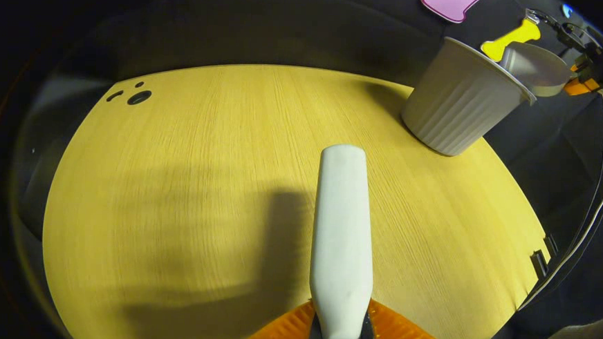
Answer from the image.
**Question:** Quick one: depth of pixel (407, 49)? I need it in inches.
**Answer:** 17.1 in.

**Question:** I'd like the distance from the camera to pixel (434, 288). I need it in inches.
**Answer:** Its depth is about 7.3 in.

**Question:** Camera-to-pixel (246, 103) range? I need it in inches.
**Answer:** It's roughly 13.2 in from the lens.

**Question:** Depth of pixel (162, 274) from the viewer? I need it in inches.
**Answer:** Estimated at 6.2 in.

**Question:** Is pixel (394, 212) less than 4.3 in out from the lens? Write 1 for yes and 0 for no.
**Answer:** 0

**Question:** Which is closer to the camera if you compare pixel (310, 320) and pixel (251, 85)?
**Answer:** Closer: pixel (310, 320)

